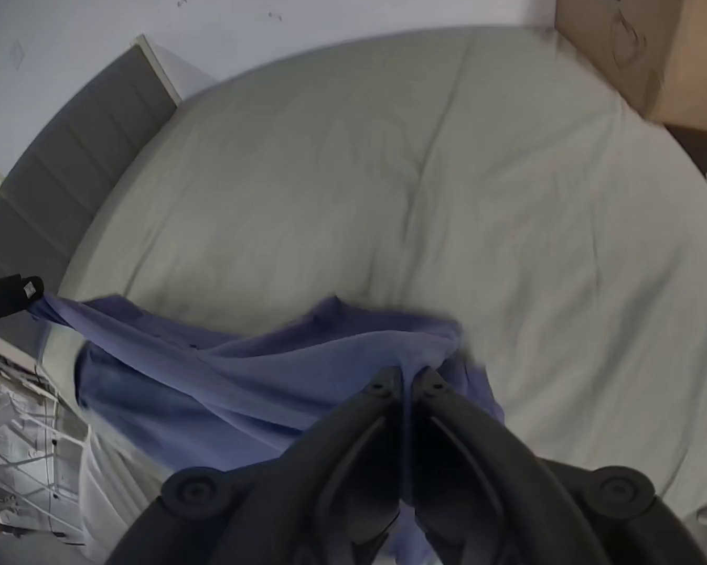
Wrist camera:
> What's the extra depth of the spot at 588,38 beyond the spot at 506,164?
by 60 mm
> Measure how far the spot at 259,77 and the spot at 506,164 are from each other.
approx 862 mm
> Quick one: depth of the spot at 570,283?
Roughly 247 mm from the viewpoint.
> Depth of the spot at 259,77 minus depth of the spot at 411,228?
Close to 464 mm.
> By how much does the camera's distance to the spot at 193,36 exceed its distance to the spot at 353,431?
Depth difference is 713 mm.
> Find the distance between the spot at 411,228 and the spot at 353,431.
Straight line: 287 mm.
